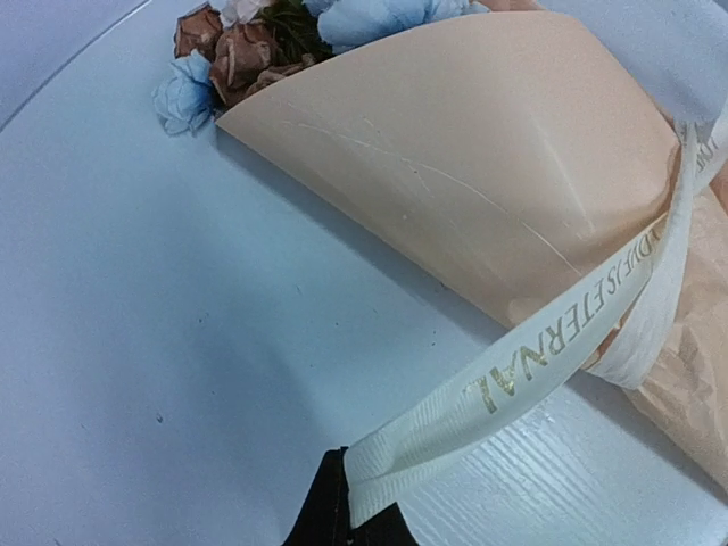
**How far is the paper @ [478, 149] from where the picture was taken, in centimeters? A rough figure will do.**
About 13 centimeters

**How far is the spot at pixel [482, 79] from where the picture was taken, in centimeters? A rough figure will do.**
About 12 centimeters

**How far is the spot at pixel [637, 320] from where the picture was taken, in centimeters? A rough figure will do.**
About 11 centimeters

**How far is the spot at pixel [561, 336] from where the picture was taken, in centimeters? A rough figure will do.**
About 8 centimeters

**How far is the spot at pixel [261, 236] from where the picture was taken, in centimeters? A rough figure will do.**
About 22 centimeters

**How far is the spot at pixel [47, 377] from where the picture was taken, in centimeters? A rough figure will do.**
About 21 centimeters

